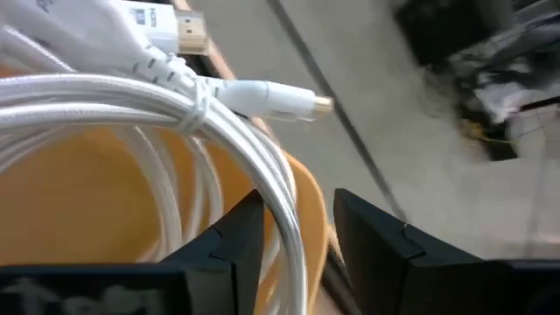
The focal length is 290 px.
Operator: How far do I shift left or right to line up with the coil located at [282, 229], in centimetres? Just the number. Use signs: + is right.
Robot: -0.9
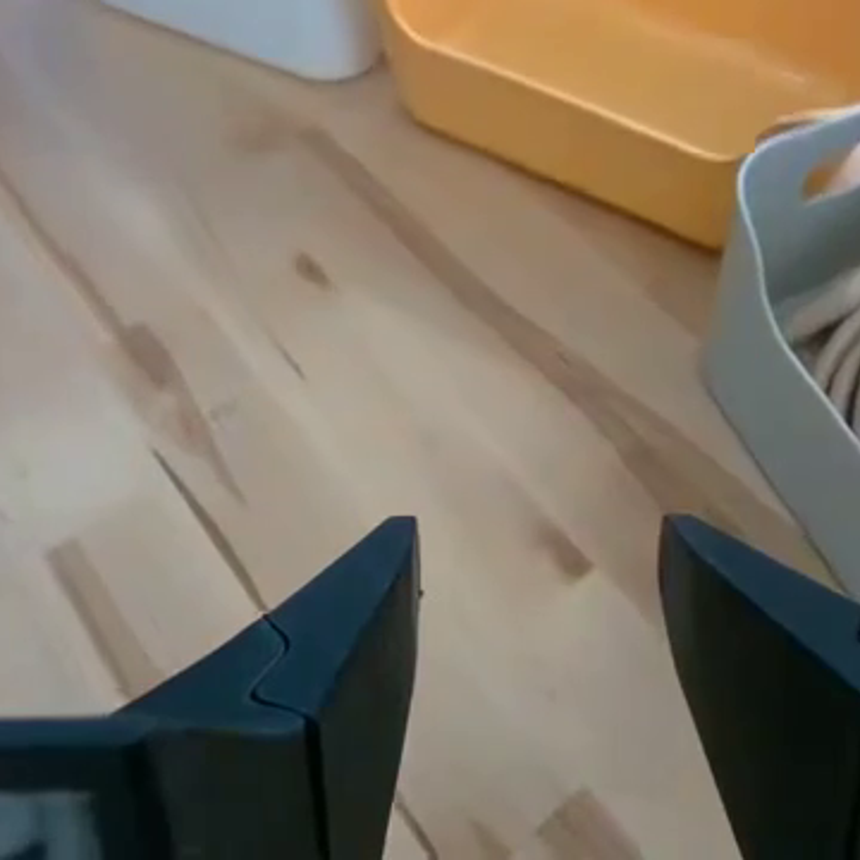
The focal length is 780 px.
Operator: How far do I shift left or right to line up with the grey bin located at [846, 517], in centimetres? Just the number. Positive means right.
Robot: +8.9
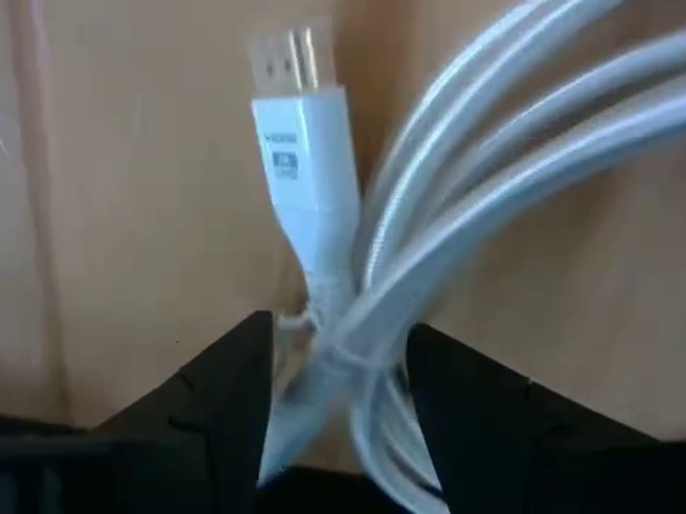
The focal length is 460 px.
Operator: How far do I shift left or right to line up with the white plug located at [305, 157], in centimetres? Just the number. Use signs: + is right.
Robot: -0.9
